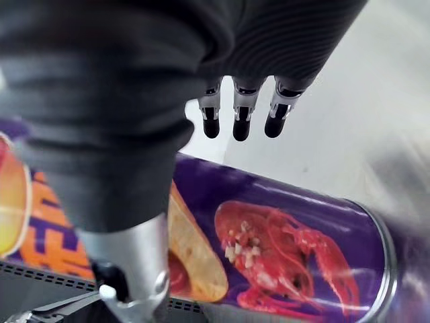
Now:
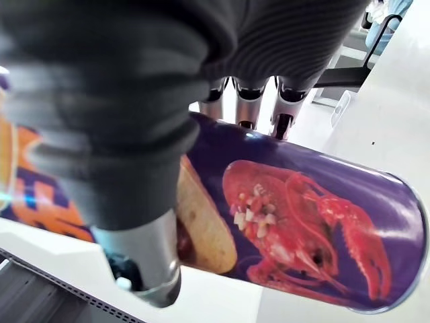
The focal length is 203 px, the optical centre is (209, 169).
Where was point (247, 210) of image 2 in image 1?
moved
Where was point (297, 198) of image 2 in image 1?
moved
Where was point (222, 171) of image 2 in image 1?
moved
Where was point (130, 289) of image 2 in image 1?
on the gripper
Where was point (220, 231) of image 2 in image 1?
moved
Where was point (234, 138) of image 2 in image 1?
moved
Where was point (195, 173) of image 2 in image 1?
moved
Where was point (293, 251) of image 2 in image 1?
moved
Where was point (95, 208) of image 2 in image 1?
on the gripper
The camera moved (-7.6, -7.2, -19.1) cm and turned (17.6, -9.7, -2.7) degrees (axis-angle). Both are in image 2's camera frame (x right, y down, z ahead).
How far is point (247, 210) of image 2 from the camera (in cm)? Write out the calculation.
Same point in image 1: it moved, so can't triangulate
Estimated depth ≈ 9.2 cm
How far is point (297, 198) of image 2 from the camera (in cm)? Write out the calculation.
Same point in image 1: it moved, so can't triangulate
Estimated depth ≈ 9.4 cm
